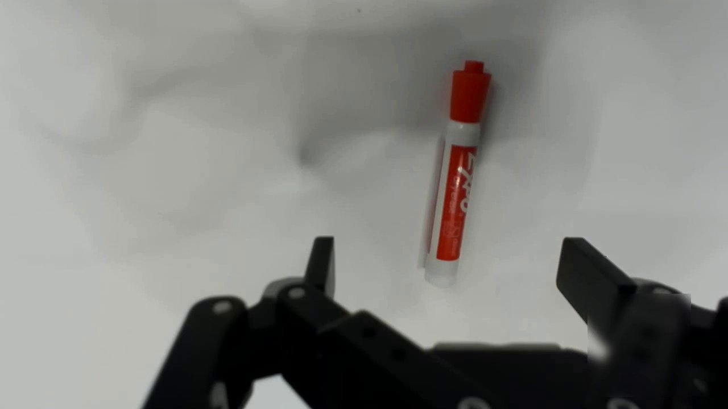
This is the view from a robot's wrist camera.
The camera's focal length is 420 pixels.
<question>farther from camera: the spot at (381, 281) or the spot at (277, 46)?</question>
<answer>Probably the spot at (381, 281).</answer>
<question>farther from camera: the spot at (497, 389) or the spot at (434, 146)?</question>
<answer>Probably the spot at (434, 146).</answer>
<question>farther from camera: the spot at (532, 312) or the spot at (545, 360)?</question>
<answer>Probably the spot at (532, 312).</answer>
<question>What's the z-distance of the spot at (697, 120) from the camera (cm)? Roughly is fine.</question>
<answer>The depth is 22 centimetres.</answer>
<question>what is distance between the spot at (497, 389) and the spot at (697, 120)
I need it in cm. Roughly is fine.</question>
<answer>The distance is about 22 centimetres.</answer>
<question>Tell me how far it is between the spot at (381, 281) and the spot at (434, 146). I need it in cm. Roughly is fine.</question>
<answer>It's about 9 centimetres.</answer>
